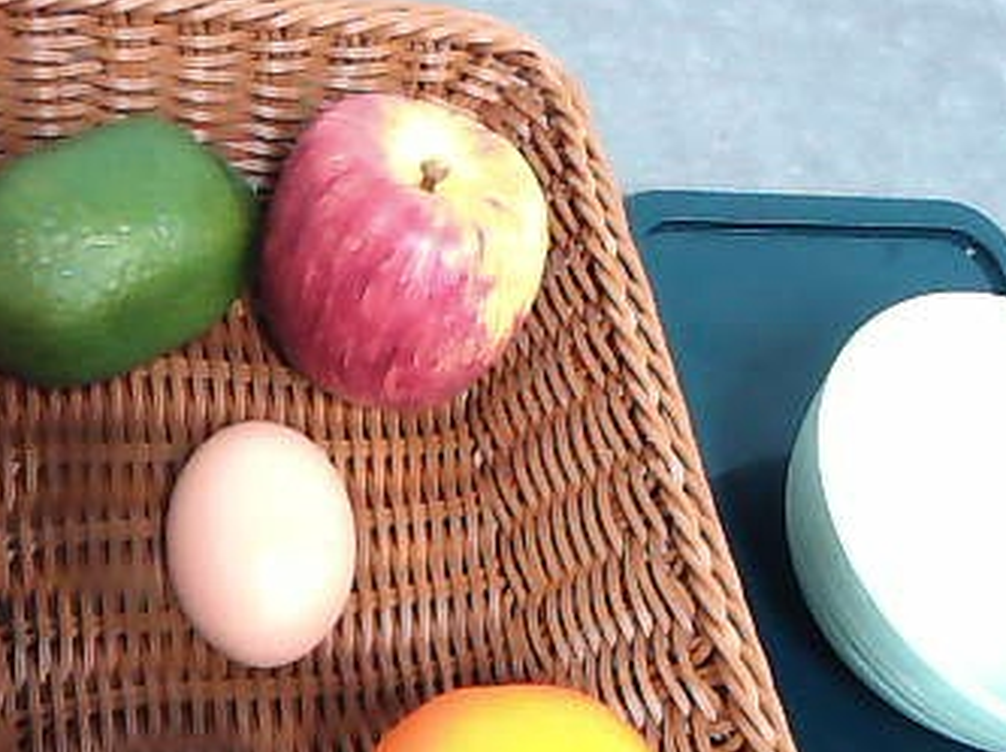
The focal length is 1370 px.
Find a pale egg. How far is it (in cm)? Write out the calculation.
Pixel: (261, 511)
Opposite edges: (261, 424), (261, 665)
Size in pixels = 665 - 424 = 241 px
Real size: about 5.7 cm
Depth = focal length * real size / size in pixels = 1370 * 5.7 / 241 = 32.4 cm
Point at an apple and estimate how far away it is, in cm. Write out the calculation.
Pixel: (403, 261)
Opposite edges: (365, 403), (440, 104)
Size in pixels = sqrt((440 - 365)^2 + (403 - 104)^2) = 308 px
Real size: about 7.7 cm
Depth = focal length * real size / size in pixels = 1370 * 7.7 / 308 = 34.2 cm
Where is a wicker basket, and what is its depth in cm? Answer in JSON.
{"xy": [19, 678], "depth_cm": 31.6}
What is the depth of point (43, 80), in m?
0.35
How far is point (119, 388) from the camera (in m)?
0.36
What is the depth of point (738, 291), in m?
0.46
